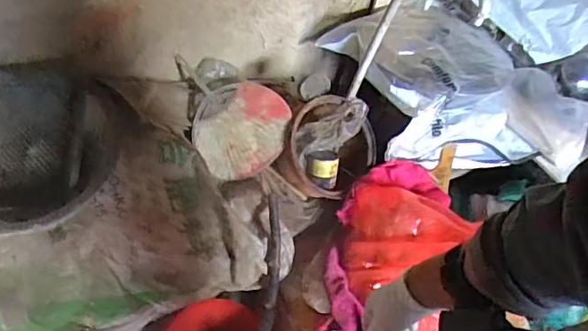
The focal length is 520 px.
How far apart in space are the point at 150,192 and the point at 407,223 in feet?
1.701

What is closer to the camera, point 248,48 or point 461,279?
point 461,279

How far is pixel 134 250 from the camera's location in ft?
3.140

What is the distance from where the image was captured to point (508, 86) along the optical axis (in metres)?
1.234

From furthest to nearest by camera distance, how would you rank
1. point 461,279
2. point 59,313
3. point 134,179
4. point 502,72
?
point 502,72 → point 134,179 → point 59,313 → point 461,279

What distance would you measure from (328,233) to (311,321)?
20.6 cm

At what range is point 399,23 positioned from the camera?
1211 mm

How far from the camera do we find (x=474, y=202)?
1.368m

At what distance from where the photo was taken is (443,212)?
3.680 ft

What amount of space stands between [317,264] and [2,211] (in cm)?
64.0

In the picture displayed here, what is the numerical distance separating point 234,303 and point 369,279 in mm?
337

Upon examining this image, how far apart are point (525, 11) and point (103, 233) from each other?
114.6cm

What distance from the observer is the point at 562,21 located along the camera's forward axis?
134.2cm

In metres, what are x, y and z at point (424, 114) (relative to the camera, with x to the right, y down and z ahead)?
(0.289, -0.115, 1.190)

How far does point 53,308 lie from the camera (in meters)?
0.851

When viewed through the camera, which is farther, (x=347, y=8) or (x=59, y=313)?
(x=347, y=8)

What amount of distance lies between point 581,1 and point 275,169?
871 millimetres

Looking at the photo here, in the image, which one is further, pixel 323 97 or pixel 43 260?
pixel 323 97

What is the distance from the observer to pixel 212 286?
1101mm

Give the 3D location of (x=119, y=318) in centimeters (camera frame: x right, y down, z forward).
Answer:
(-31.3, 27.3, 91.8)

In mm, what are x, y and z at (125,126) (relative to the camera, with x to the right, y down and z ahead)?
(-332, -76, 988)

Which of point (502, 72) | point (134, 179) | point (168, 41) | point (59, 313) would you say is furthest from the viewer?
point (502, 72)

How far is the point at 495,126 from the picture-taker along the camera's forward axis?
1.283 metres
